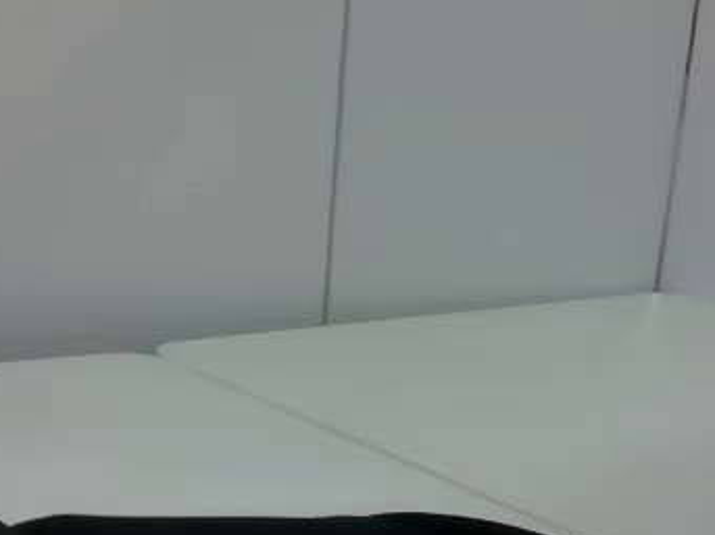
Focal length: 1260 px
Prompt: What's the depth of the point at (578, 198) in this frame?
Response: About 45.7 inches.

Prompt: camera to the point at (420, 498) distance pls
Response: About 23.9 inches.

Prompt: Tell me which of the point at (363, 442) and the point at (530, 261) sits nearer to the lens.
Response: The point at (363, 442).

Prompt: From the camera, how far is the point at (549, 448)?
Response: About 28.0 inches.

